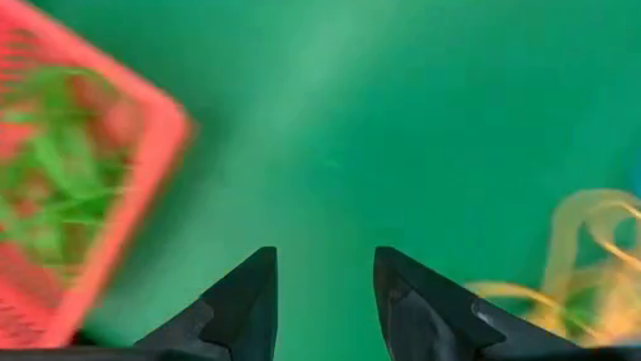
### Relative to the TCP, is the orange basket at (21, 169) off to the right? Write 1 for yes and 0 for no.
0

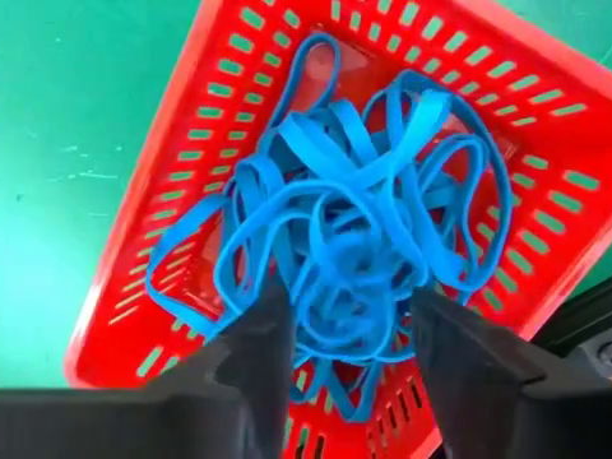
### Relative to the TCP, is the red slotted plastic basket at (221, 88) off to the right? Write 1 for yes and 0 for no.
0

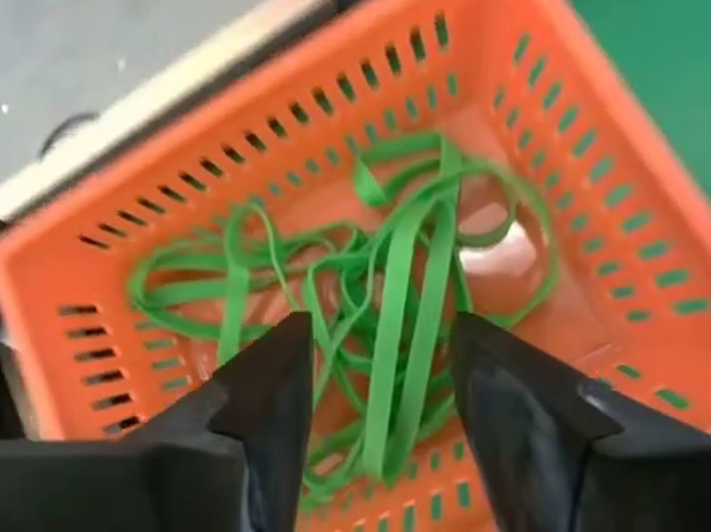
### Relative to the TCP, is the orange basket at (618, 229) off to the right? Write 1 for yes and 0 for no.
1

